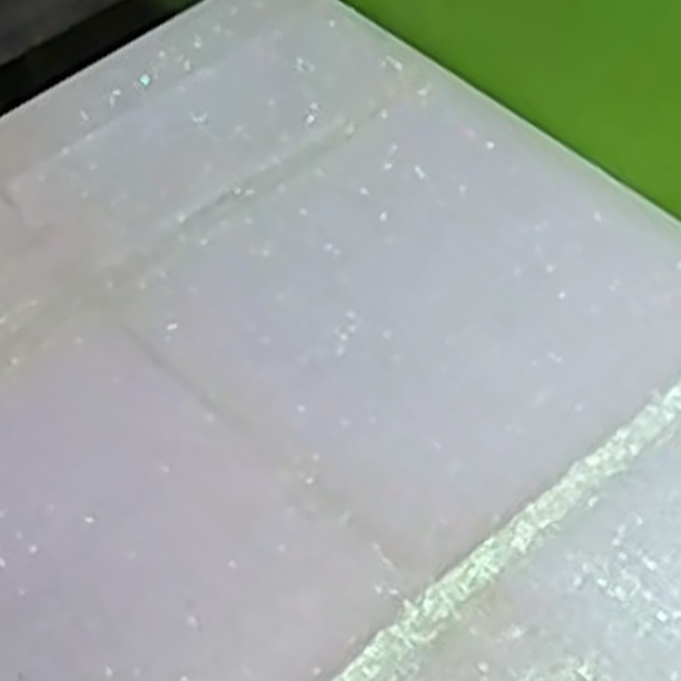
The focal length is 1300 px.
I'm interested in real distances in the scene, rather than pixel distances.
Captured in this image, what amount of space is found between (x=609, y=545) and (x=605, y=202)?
23.7cm

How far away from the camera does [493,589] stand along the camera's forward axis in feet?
2.099

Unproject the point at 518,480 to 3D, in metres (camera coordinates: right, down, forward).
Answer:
(0.089, 0.070, 0.674)

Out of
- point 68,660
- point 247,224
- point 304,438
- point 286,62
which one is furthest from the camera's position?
point 286,62

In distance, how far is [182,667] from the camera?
0.621m

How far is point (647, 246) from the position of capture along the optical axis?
78.3cm

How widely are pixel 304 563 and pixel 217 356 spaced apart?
0.469ft

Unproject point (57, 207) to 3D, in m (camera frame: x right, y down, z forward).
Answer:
(-0.174, -0.081, 0.786)

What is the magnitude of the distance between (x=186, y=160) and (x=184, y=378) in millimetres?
164

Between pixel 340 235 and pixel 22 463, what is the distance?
23.5cm

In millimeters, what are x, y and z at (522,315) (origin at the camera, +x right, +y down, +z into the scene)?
(101, -15, 750)

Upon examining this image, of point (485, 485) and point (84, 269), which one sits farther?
point (84, 269)

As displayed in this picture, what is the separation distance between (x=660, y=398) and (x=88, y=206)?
35.1 cm

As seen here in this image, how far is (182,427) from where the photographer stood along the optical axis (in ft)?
2.334

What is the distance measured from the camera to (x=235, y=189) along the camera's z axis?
81.6 cm

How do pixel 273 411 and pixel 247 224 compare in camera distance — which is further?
pixel 247 224

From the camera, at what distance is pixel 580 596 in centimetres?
63.8

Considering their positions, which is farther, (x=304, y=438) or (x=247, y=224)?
(x=247, y=224)

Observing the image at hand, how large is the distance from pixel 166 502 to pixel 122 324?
11.9 centimetres

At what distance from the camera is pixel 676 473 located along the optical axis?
0.678 m

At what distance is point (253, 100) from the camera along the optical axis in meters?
0.860

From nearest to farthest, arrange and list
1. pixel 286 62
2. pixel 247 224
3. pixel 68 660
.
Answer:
1. pixel 68 660
2. pixel 247 224
3. pixel 286 62

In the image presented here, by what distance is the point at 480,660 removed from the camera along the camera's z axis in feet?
2.025
